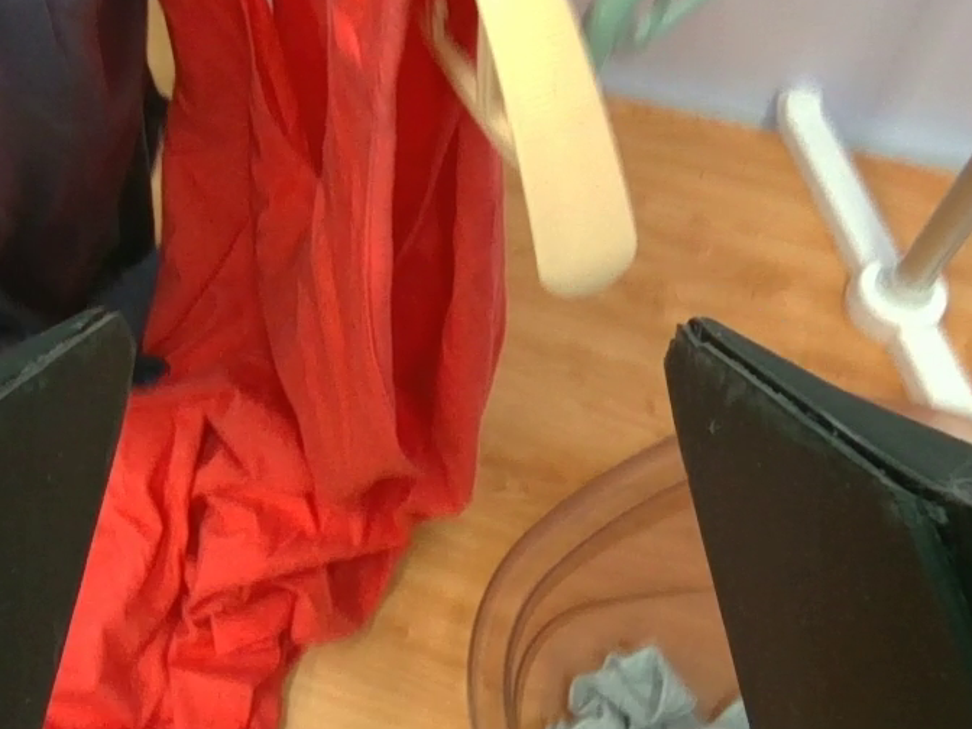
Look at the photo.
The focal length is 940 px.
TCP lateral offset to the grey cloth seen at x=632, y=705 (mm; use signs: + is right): 118
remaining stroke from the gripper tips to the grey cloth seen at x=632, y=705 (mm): 30
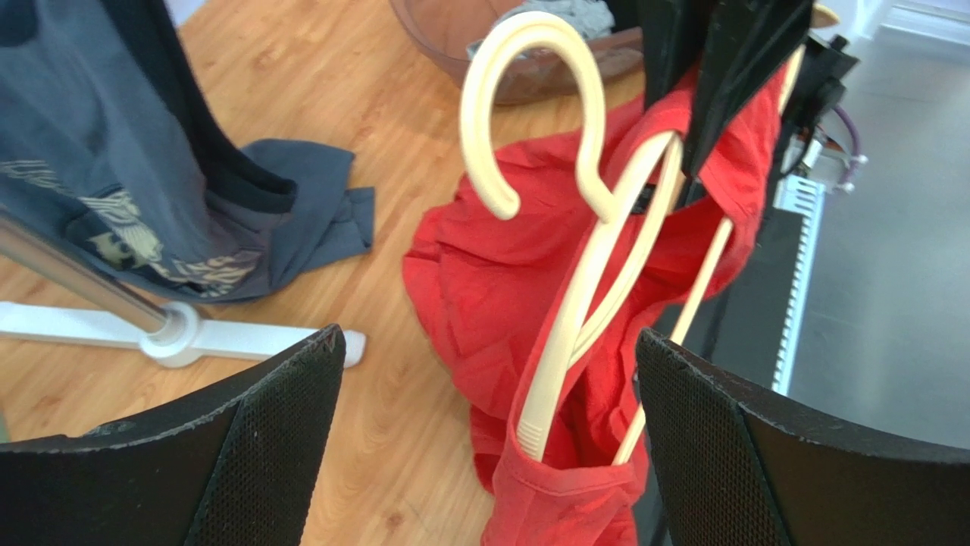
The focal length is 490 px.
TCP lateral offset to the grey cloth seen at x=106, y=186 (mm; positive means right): -264
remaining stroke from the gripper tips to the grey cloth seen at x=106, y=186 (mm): 177
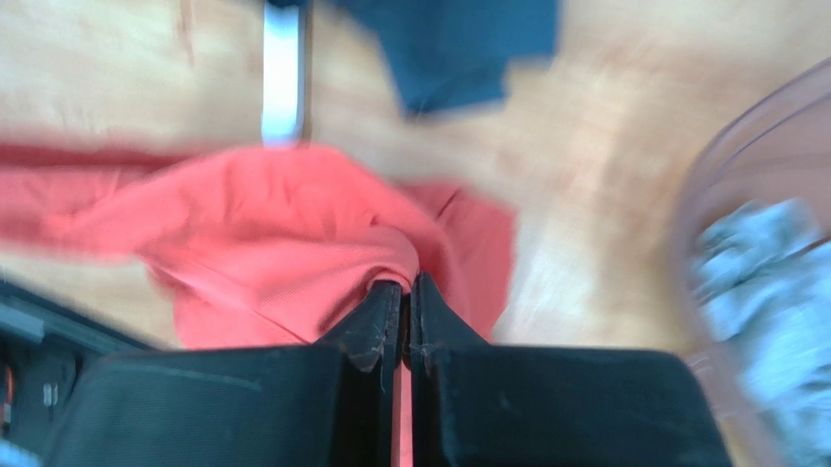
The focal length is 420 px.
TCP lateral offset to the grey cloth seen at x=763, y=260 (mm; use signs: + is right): 237
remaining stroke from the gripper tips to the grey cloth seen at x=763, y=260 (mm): 81
